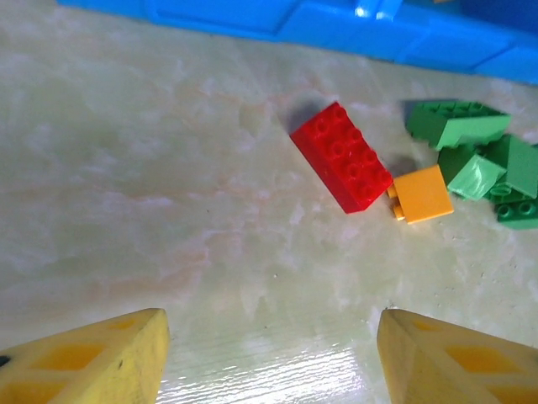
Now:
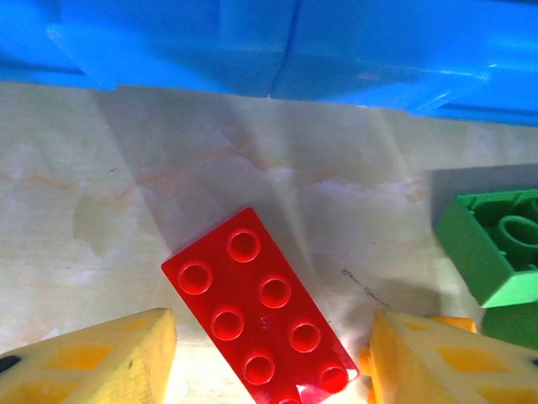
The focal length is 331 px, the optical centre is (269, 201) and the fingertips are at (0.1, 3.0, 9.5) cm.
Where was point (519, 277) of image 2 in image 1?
[451, 121]
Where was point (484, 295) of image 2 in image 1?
[437, 139]
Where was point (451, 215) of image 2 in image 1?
[414, 114]
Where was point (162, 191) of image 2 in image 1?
[280, 105]
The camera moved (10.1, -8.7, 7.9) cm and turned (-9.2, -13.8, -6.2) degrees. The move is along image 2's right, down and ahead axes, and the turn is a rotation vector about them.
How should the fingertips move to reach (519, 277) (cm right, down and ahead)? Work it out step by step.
Match in image 1: (451, 121)
Lens distortion: small
Without the rotation = (451, 121) rotated by (9.2, 13.8, 6.2) degrees = (603, 70)
Shift in y = 70 - 277 = -207 px
Pixels from centre = 70 - 201 = -131 px
Depth = (focal length · move down - pixels from centre · move ahead) / shift = (331 · (-8.7) - (-131) · 7.9) / (-207) = (-2879.7 - (-1034.9)) / (-207) = -1844.8 / (-207) = 8.9 cm
Right of the camera ≈ 6.9 cm
Down from the camera ≈ 2.1 cm
From the fingertips = (right, down, depth) - fingertips = (6.9, 2.1, 8.9) - (0.1, 3.0, 9.5) = (6.8, -0.9, -0.6) cm
Would closing now pinch that exact spot? no
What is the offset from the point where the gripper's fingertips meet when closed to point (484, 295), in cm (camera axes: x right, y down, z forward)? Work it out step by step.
Match in image 1: (437, 139)
Lens distortion: small
Without the rotation = (437, 139) rotated by (9.2, 13.8, 6.2) degrees = (576, 93)
Shift in y = 93 - 295 = -202 px
Pixels from centre = 93 - 201 = -108 px
Depth = (focal length · move down - pixels from centre · move ahead) / shift = (331 · (-8.7) - (-108) · 7.9) / (-202) = (-2879.7 - (-853.2)) / (-202) = -2026.5 / (-202) = 10.0 cm
Right of the camera = (x - centre x) · depth / focal length = (484 - 269) · 10.0 / 331 = 6.5 cm
Down from the camera = (y - centre y) · depth / focal length = (295 - 201) · 10.0 / 331 = 2.8 cm
From the fingertips = (right, down, depth) - fingertips = (6.5, 2.8, 10.0) - (0.1, 3.0, 9.5) = (6.4, -0.2, 0.5) cm
Would closing now pinch that exact spot? no
